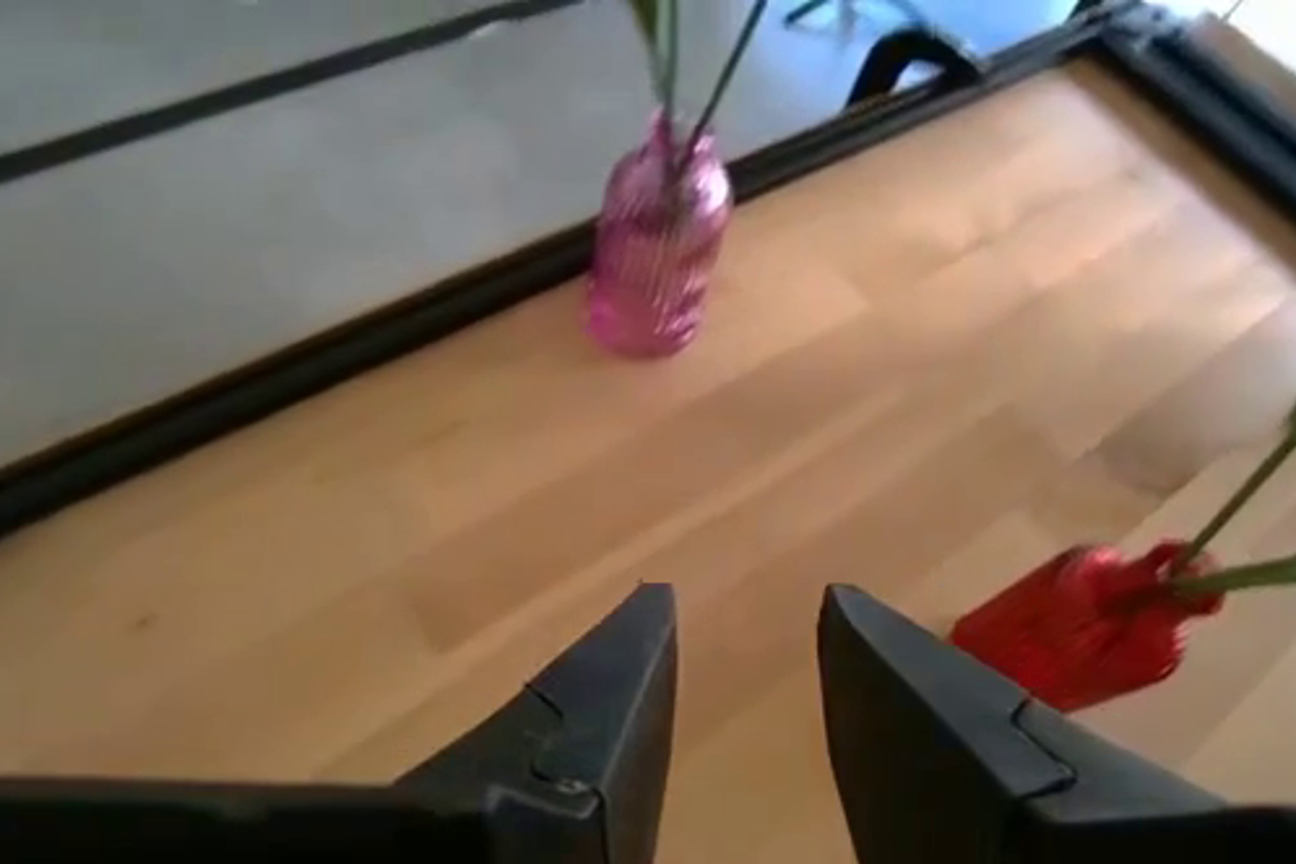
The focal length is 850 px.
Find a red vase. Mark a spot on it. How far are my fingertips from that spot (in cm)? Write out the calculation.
Where the fingertips would meet: pixel (728, 624), depth ≈ 11.0 cm
Red vase: pixel (1078, 633), depth ≈ 33.2 cm
Forward = object depth - fingertip depth = 33.2 - 11.0 = 22.2 cm
Right of the fingertips ≈ 16.0 cm
Down from the fingertips ≈ 4.3 cm
Distance = sqrt(forward^2 + right^2 + down^2) = sqrt(22.2^2 + 16.0^2 + 4.3^2) = 27.7 cm
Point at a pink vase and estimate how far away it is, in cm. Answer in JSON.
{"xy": [662, 219], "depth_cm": 38.3}
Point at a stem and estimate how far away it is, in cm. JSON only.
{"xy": [1195, 550], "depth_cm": 30.2}
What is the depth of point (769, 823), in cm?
35.4
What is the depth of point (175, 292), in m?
1.391
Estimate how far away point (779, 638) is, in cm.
39.3
